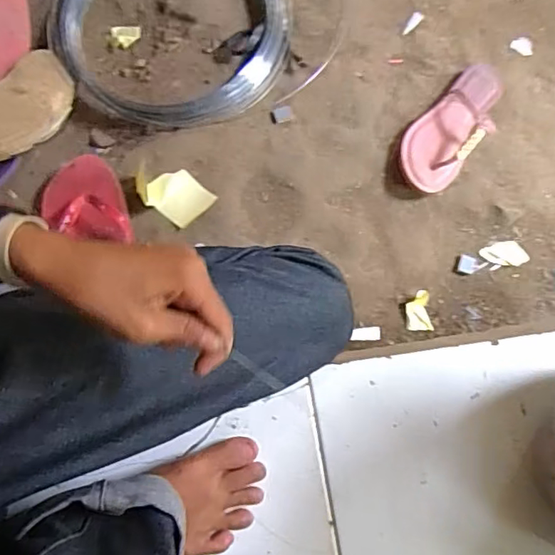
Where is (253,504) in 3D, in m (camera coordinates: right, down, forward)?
(-0.024, 0.229, 0.549)

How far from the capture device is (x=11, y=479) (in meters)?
0.38

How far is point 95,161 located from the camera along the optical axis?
749 millimetres

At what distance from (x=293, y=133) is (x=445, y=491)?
1.661 ft

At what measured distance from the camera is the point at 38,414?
42.7 centimetres

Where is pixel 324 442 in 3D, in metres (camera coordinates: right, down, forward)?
(0.050, 0.175, 0.581)

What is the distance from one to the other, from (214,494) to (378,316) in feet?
1.08

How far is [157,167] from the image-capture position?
779 mm

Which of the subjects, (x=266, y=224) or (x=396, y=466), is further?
(x=266, y=224)

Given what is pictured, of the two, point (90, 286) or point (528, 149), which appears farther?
point (528, 149)

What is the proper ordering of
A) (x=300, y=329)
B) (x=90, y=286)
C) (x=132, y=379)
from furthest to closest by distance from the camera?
1. (x=300, y=329)
2. (x=132, y=379)
3. (x=90, y=286)

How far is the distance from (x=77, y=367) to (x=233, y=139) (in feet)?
1.44

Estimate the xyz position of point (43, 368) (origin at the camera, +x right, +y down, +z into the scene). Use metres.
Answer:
(-0.195, 0.076, 0.449)

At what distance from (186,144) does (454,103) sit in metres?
0.38

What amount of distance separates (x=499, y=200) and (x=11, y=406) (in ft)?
2.17

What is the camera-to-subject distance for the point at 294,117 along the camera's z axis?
80.0 centimetres

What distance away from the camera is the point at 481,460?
58.4cm

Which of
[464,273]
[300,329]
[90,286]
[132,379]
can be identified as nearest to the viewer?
[90,286]

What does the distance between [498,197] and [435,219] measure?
0.10 m

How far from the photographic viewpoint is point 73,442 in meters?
0.42

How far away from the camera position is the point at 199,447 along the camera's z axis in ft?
1.84

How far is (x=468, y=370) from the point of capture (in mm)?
617

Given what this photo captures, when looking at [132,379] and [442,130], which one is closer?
[132,379]
